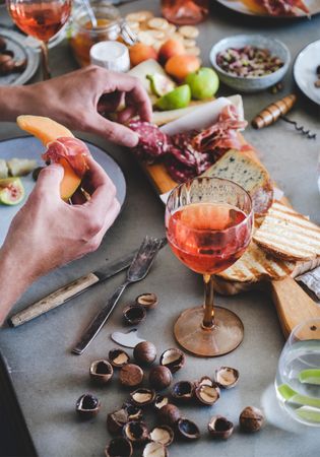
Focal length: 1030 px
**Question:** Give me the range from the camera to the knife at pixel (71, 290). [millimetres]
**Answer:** 1079 mm

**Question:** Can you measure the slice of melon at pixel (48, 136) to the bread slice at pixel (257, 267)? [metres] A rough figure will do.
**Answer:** 0.27 m

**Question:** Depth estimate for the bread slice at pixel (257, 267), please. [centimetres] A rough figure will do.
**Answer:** 107 cm

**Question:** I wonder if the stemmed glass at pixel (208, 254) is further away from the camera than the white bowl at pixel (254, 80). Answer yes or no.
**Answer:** no

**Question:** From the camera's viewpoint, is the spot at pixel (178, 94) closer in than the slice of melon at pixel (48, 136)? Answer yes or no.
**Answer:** no

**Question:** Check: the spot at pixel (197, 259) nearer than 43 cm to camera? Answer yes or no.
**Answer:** no

